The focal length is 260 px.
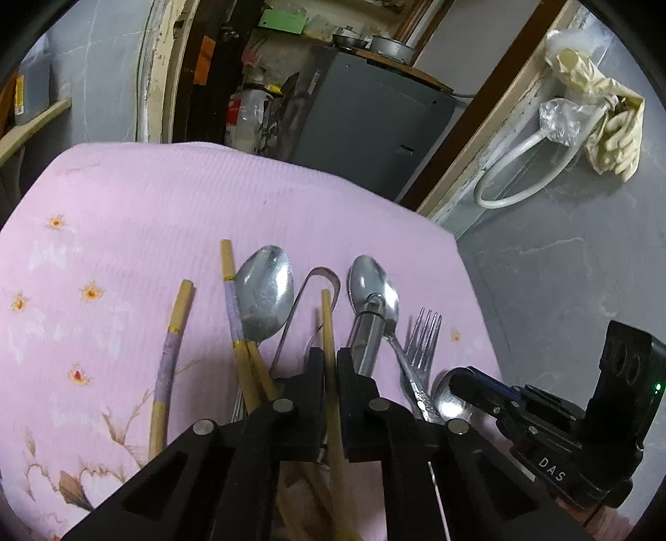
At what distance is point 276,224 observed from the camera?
17.9cm

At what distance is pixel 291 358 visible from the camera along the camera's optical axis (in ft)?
0.447

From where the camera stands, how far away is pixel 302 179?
21.5 centimetres

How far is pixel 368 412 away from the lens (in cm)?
7.6

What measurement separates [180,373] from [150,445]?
41mm

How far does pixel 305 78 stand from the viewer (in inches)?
29.94

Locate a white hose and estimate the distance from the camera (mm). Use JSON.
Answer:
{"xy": [516, 199], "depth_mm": 459}

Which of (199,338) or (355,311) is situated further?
(355,311)

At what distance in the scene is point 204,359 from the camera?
11.6 cm

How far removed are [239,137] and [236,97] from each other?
23.6cm

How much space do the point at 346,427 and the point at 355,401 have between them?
0.013m

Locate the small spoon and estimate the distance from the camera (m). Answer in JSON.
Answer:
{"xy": [448, 400], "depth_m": 0.154}

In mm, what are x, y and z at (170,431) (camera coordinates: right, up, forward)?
(-75, -67, 91)

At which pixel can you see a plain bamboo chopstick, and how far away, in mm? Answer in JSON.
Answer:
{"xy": [328, 329], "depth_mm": 145}

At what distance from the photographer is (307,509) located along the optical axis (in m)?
0.092

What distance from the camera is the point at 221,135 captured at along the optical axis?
1055mm

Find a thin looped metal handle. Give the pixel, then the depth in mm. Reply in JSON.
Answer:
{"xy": [316, 277], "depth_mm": 172}

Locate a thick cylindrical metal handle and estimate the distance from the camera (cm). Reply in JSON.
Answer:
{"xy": [369, 333], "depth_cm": 15.5}

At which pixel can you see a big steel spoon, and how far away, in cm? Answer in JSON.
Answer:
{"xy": [264, 291], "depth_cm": 13.7}

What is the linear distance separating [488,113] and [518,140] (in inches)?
3.86

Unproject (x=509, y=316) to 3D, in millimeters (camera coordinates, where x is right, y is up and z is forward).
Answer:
(438, -64, 510)

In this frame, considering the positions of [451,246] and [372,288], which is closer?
[372,288]

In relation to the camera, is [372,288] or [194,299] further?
[372,288]
